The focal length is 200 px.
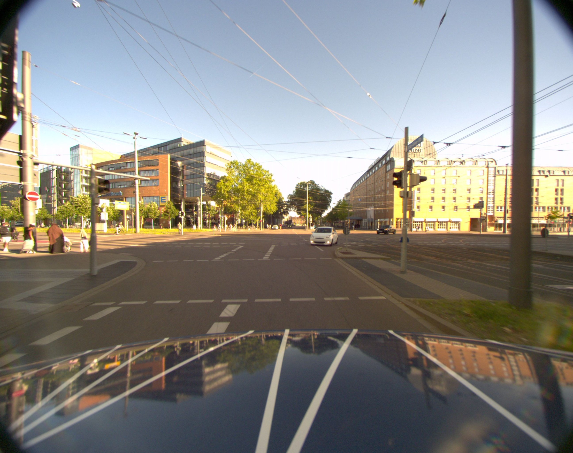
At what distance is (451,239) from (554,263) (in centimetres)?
1472

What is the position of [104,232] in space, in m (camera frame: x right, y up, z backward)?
(-26.98, -0.51, -29.66)

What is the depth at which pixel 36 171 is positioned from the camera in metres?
12.2

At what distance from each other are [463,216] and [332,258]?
74.0 metres

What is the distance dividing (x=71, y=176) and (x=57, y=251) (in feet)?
328

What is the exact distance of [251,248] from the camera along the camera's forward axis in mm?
14387

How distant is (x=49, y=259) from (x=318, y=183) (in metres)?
74.9

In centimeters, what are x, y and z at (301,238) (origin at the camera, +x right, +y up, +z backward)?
(153, -111, -2295)

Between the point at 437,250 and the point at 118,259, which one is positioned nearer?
the point at 118,259

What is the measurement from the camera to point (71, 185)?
78.3 metres

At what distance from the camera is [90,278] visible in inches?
253

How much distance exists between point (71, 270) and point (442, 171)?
79462mm

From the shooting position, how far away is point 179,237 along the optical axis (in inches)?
952

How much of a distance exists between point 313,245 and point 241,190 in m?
43.4

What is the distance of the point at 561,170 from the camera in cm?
6210

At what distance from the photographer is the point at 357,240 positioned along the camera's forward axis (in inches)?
800

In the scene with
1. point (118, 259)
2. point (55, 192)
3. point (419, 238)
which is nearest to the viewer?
point (118, 259)

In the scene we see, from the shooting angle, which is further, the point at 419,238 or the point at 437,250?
the point at 419,238

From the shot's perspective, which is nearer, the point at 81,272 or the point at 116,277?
the point at 116,277

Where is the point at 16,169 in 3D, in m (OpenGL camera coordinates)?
(-15.55, 3.38, -11.55)

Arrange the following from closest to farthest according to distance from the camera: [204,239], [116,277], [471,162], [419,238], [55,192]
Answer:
[116,277], [204,239], [419,238], [471,162], [55,192]

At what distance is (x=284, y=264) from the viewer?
27.6ft

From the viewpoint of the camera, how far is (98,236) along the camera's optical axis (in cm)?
2450
